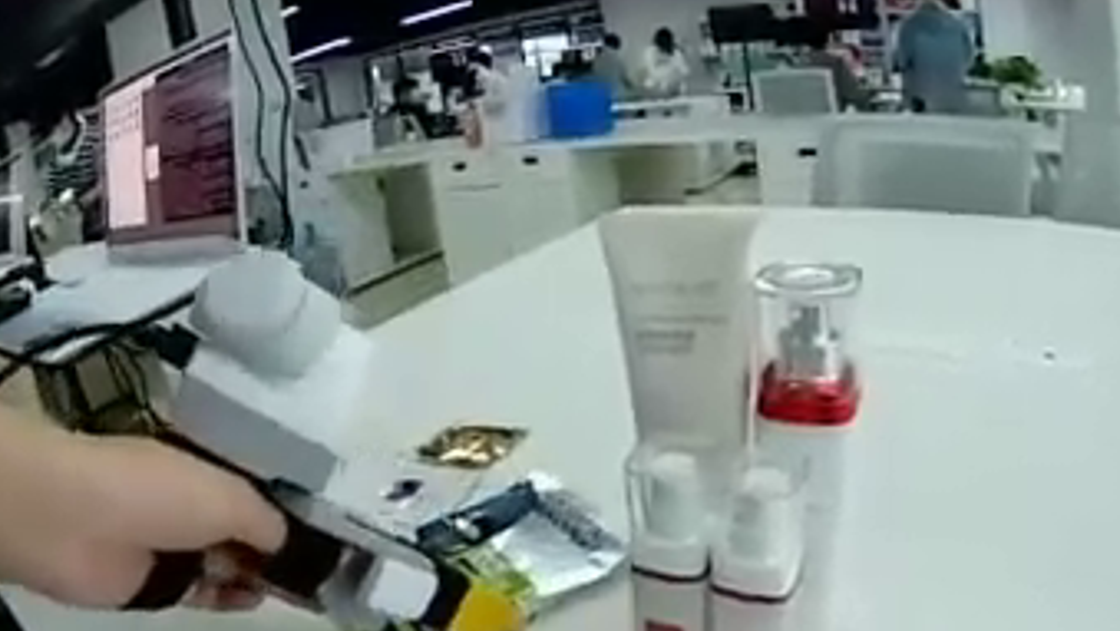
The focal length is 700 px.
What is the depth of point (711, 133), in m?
2.436
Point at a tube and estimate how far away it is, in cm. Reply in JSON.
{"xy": [678, 259], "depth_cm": 24.1}
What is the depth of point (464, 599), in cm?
27.4
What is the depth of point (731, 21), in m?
4.169
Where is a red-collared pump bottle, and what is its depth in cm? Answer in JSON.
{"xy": [811, 391], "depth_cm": 22.1}
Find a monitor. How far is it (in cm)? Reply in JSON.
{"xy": [173, 160], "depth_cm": 70.8}
